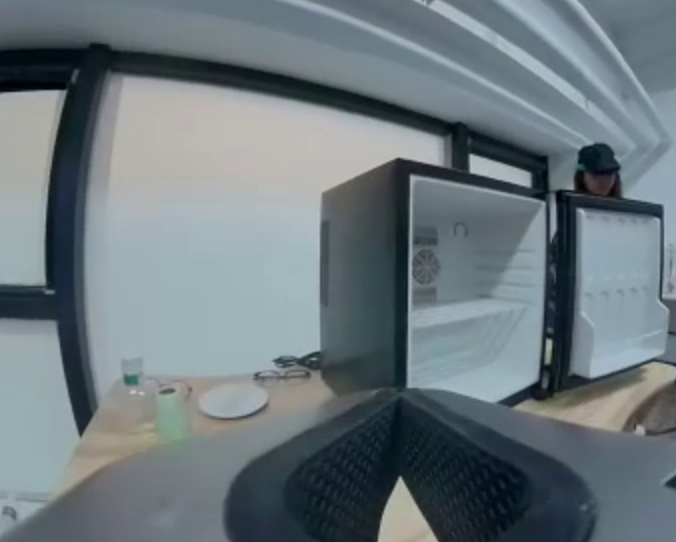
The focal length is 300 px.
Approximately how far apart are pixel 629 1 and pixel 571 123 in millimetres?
1401

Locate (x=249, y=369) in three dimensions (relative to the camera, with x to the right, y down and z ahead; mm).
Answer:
(-343, 374, 1143)

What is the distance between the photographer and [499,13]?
788mm

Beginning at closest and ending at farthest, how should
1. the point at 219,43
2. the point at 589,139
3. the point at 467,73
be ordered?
1. the point at 219,43
2. the point at 467,73
3. the point at 589,139

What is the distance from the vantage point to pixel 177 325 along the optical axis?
1.045 m

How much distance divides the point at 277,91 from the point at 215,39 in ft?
1.044

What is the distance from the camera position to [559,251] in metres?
0.534

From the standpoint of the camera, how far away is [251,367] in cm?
114.7

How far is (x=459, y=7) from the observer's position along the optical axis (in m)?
0.801

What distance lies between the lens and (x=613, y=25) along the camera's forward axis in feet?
4.705

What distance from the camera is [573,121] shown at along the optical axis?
144.8 cm

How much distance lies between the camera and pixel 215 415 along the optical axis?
589 millimetres

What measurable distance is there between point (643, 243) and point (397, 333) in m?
0.720

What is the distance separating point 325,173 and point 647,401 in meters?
1.303

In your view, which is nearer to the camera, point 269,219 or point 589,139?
point 269,219

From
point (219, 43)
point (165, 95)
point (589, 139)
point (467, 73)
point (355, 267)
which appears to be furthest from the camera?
point (589, 139)

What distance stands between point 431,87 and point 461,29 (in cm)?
27.8

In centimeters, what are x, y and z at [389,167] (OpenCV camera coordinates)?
(7.3, -15.4, 42.4)

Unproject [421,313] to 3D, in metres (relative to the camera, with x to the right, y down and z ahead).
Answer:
(0.153, 0.081, 0.550)

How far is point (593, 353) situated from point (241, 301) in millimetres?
1086

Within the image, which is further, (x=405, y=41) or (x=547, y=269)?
(x=405, y=41)

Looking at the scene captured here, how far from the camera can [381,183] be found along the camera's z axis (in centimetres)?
44.9
